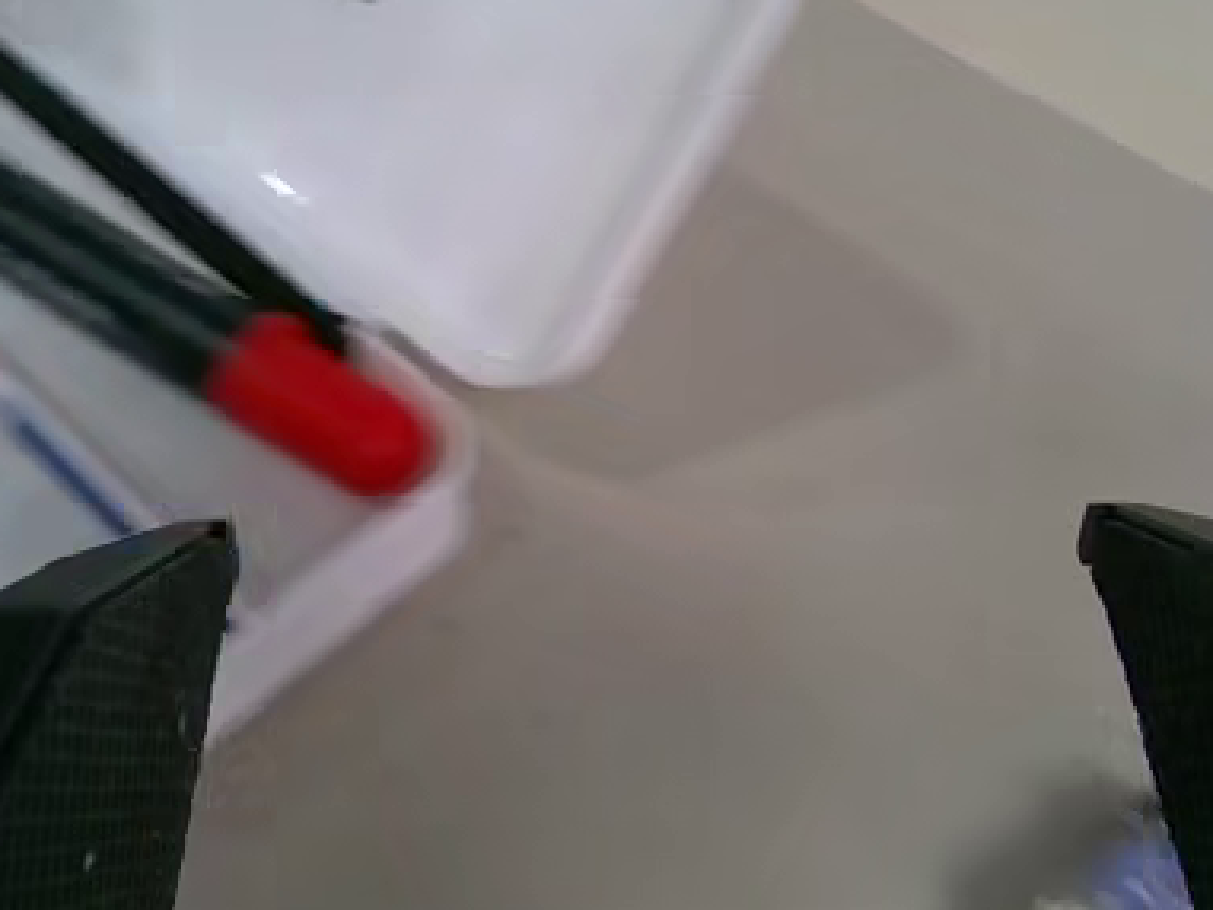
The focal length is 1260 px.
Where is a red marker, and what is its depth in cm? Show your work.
Location: (246, 357)
Endpoints: (100, 338), (153, 250)
Apparent span = √((153 − 100)² + (338 − 250)²) = 103 px
True span ≈ 1.6 cm
Distance from the camera = focal length × true span ÷ apparent span = 1260 × 1.6 ÷ 103 = 19.6 cm
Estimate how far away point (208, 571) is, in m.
0.097
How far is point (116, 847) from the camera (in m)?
0.076
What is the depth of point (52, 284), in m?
0.200
